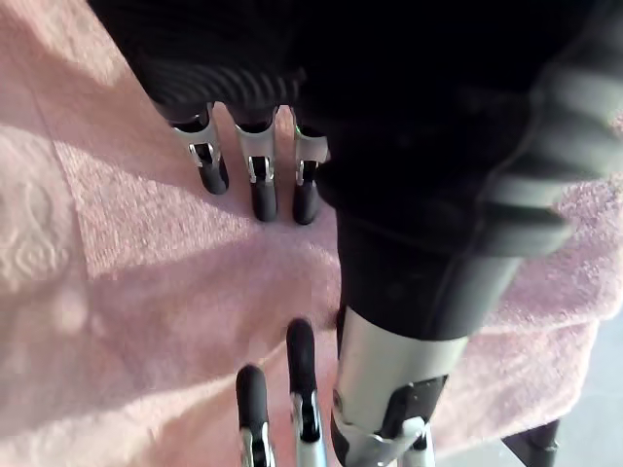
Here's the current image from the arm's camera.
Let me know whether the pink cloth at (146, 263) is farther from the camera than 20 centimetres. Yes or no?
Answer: No.
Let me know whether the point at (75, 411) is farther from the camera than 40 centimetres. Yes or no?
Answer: No.
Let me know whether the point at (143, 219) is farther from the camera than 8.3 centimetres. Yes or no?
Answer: Yes.
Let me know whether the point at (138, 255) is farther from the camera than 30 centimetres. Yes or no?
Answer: No.
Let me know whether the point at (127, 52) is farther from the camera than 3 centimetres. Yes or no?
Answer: Yes.
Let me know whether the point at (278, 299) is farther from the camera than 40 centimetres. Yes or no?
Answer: No.
